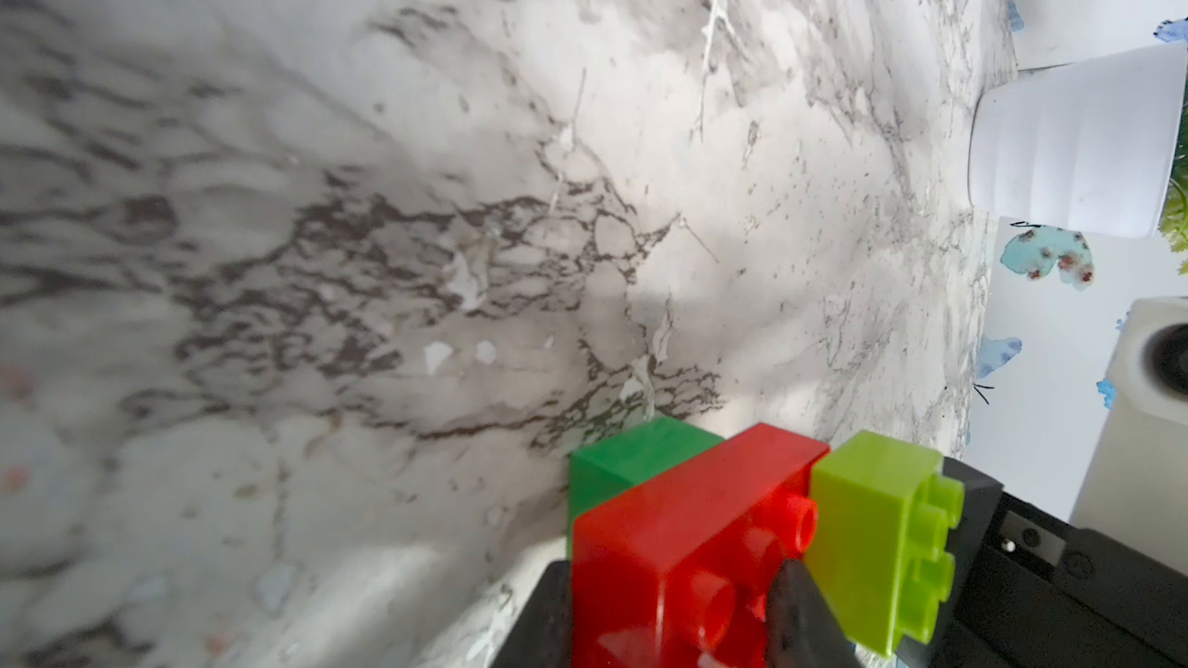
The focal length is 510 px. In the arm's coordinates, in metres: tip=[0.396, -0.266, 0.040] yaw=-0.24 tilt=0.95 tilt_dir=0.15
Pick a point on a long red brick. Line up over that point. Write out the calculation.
Long red brick: pixel (683, 539)
Going straight down, the gripper lands at: (564, 527)
Error right in the picture ≈ -0.012 m (measured parallel to the ground, though from here the point appears right of the landing spot)
Error up in the picture ≈ 0.019 m (measured parallel to the ground, though from here the point appears below the landing spot)
Picture right, in the arm's axes = (cos(yaw), sin(yaw)) = (cos(-0.24), sin(-0.24)) = (0.971, -0.238)
Picture up, in the arm's axes = (-sin(yaw), cos(yaw)) = (0.238, 0.971)
Move = error right × picture right + error up × picture up = -0.012 × (0.971, -0.238) + 0.019 × (0.238, 0.971) = (-0.007, 0.021) m
Goal = tip + move = (0.396, -0.266) + (-0.007, 0.021) = (0.389, -0.245) m
Length of the move = √((-0.007)² + 0.021²) = 0.022 m
Lined up before the move (within 0.02 m)? 0.022 ≥ 0.02, so no
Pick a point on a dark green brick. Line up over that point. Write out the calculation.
Dark green brick: pixel (627, 466)
Going straight down, the gripper lands at: (564, 527)
Error right in the picture ≈ 0.003 m
Error up in the picture ≈ 0.016 m
Picture right, in the arm's axes = (cos(yaw), sin(yaw)) = (cos(-0.24), sin(-0.24)) = (0.971, -0.238)
Picture up, in the arm's axes = (-sin(yaw), cos(yaw)) = (0.238, 0.971)
Move = error right × picture right + error up × picture up = 0.003 × (0.971, -0.238) + 0.016 × (0.238, 0.971) = (0.007, 0.015) m
Goal = tip + move = (0.396, -0.266) + (0.007, 0.015) = (0.403, -0.251) m
Length of the move = √(0.007² + 0.015²) = 0.017 m
Lined up before the move (within 0.02 m)? 0.017 < 0.02, so yes
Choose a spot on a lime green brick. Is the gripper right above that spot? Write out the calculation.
Lime green brick: pixel (874, 539)
Going straight down, the gripper lands at: (564, 527)
Error right in the picture ≈ 0.020 m
Error up in the picture ≈ 0.009 m (measured parallel to the ground, though from here the point appears below the landing spot)
Picture right, in the arm's axes = (cos(yaw), sin(yaw)) = (cos(-0.24), sin(-0.24)) = (0.971, -0.238)
Picture up, in the arm's axes = (-sin(yaw), cos(yaw)) = (0.238, 0.971)
Move = error right × picture right + error up × picture up = 0.020 × (0.971, -0.238) + 0.009 × (0.238, 0.971) = (0.022, 0.004) m
Goal = tip + move = (0.396, -0.266) + (0.022, 0.004) = (0.418, -0.262) m
Length of the move = √(0.022² + 0.004²) = 0.022 m
Lined up (within 0.02 m)? 0.022 ≥ 0.02, so no
